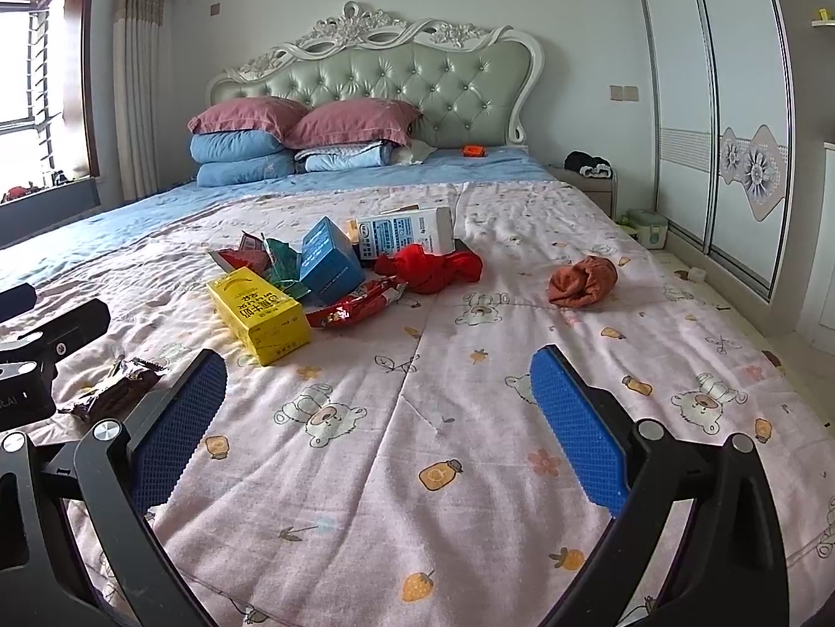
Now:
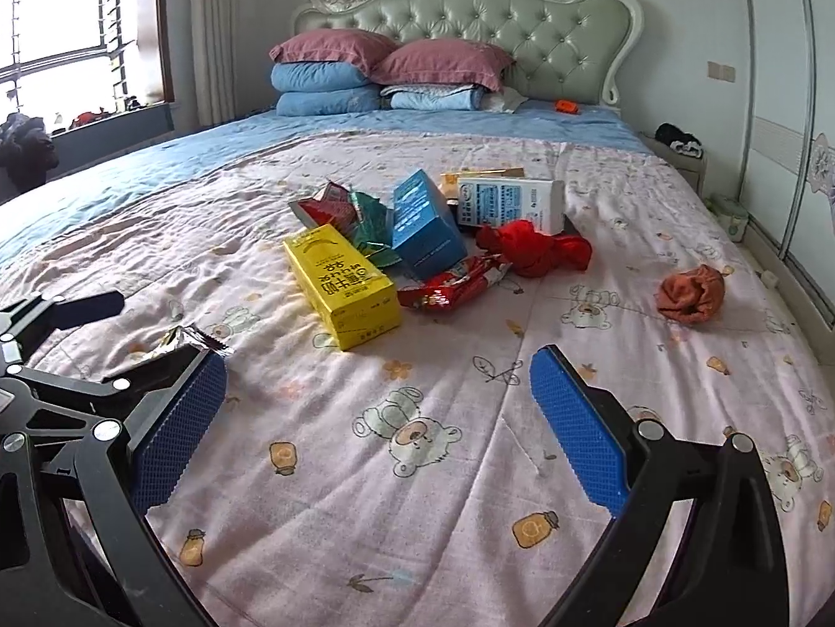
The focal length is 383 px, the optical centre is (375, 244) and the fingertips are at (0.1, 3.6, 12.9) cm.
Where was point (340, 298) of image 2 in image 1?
[255, 319]
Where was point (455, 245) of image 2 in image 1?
[354, 271]
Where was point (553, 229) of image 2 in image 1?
[443, 250]
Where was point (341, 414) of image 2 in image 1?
[264, 410]
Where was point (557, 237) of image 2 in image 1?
[448, 255]
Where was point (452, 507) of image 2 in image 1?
[362, 464]
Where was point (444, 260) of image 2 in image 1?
[346, 286]
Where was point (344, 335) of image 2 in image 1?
[262, 351]
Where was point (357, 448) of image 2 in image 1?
[278, 432]
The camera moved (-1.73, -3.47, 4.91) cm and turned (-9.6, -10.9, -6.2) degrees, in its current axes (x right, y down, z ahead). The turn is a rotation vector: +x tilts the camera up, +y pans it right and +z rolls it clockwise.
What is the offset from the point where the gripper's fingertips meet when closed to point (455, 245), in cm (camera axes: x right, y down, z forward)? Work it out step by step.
In image 1: (354, 271)
Lens distortion: small
Without the rotation = (354, 271) rotated by (9.6, 10.9, 6.2) degrees = (428, 208)
Shift in y = 208 - 245 = -37 px
Pixels from centre = 208 - 244 = -36 px
Depth = (focal length * move down - pixels from centre * move ahead) / shift = (383 * (-3.47) - (-36) * 4.91) / (-37) = (-1329.01 - (-176.76)) / (-37) = -1152.25 / (-37) = 31.1 cm
Right of the camera = (x - centre x) * depth / focal length = (455 - 375) * 31.1 / 383 = 6.5 cm
Down from the camera = (y - centre y) * depth / focal length = (245 - 244) * 31.1 / 383 = 0.1 cm
Offset = (right, down, depth) - fingertips = (6.5, 0.1, 31.1) - (0.1, 3.6, 12.9) = (6.4, -3.5, 18.2) cm
Is that point where the fingertips would close? no
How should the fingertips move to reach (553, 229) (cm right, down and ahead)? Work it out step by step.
In image 1: (443, 250)
Lens distortion: small
Without the rotation = (443, 250) rotated by (9.6, 10.9, 6.2) degrees = (525, 196)
Shift in y = 196 - 229 = -33 px
Pixels from centre = 196 - 244 = -48 px
Depth = (focal length * move down - pixels from centre * move ahead) / shift = (383 * (-3.47) - (-48) * 4.91) / (-33) = (-1329.01 - (-235.68)) / (-33) = -1093.33 / (-33) = 33.1 cm
Right of the camera: about 16.7 cm
Down from the camera: about -1.4 cm
Offset = (right, down, depth) - fingertips = (16.7, -1.4, 33.1) - (0.1, 3.6, 12.9) = (16.6, -5.0, 20.2) cm
Is that point where the fingertips would close? no
